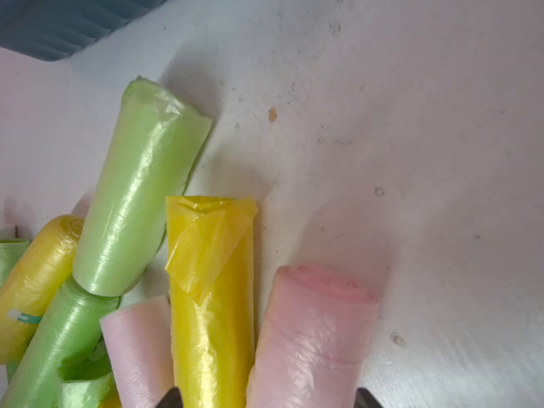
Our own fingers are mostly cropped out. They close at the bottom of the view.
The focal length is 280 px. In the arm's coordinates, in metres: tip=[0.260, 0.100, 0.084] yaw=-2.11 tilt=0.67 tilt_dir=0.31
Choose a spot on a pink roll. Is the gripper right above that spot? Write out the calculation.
Pink roll: at (307, 374)
Going straight down, the gripper lands at: (306, 364)
Offset right in the picture ≈ 0.000 m
Offset up in the picture ≈ -0.004 m
Picture right, in the arm's axes = (cos(yaw), sin(yaw)) = (cos(-2.11), sin(-2.11)) = (-0.513, -0.858)
Picture up, in the arm's axes = (-sin(yaw), cos(yaw)) = (0.858, -0.513)
Move = offset right × picture right + offset up × picture up = 0.000 × (-0.513, -0.858) + (-0.004) × (0.858, -0.513) = (-0.003, 0.002) m
Target = tip + move = (0.260, 0.100) + (-0.003, 0.002) = (0.257, 0.102) m
Distance to move = √((-0.003)² + 0.002²) = 0.004 m
Lined up (within 0.02 m)? 0.004 < 0.02, so yes
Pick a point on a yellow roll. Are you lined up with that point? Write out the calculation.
Yellow roll: at (212, 324)
Going straight down, the gripper lands at: (306, 364)
Offset right in the picture ≈ -0.058 m
Offset up in the picture ≈ 0.006 m
Picture right, in the arm's axes = (cos(yaw), sin(yaw)) = (cos(-2.11), sin(-2.11)) = (-0.513, -0.858)
Picture up, in the arm's axes = (-sin(yaw), cos(yaw)) = (0.858, -0.513)
Move = offset right × picture right + offset up × picture up = -0.058 × (-0.513, -0.858) + 0.006 × (0.858, -0.513) = (0.035, 0.047) m
Target = tip + move = (0.260, 0.100) + (0.035, 0.047) = (0.295, 0.147) m
Distance to move = √(0.035² + 0.047²) = 0.059 m
Lined up (within 0.02 m)? 0.059 ≥ 0.02, so no
